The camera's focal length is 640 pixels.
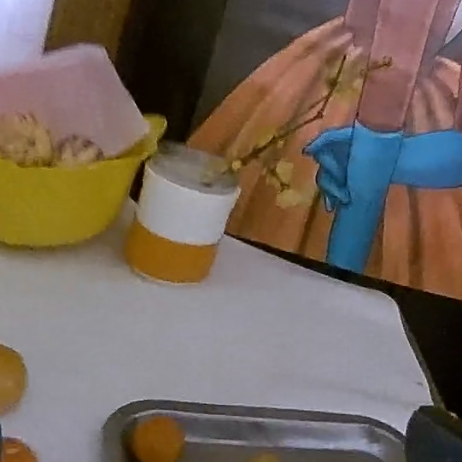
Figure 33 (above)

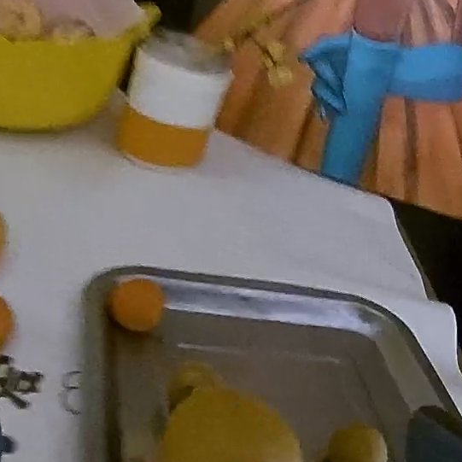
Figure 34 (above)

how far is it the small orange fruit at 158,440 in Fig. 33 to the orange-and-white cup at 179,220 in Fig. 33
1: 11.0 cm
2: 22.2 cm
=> 2
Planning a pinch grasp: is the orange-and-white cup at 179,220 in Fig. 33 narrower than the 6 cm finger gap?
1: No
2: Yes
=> 1
